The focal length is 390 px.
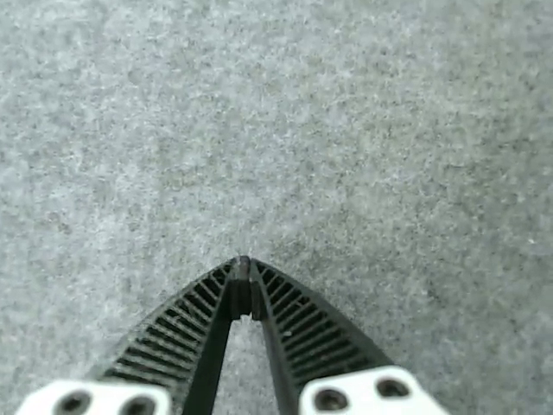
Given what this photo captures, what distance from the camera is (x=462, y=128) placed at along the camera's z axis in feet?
0.441

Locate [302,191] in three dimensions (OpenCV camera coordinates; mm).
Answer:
(10, -6, 139)

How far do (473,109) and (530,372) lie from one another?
0.290 feet

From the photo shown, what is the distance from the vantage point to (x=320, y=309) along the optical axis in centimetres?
9.6

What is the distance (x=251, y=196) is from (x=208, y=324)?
0.056 meters

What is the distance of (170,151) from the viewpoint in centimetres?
14.6

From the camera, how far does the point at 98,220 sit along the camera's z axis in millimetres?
147

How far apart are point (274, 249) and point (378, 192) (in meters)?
0.041

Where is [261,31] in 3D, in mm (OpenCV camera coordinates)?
(-5, -66, 147)

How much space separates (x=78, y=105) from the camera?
154 mm

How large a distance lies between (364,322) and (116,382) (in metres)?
0.083

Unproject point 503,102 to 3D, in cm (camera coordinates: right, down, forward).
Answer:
(7.8, -3.6, 13.4)

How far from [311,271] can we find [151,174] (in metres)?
0.069

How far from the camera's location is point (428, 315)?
13.1 centimetres

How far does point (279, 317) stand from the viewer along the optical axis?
0.315 feet

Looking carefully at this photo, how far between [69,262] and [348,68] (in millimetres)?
126

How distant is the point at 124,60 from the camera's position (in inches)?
6.03

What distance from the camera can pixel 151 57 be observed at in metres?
0.152
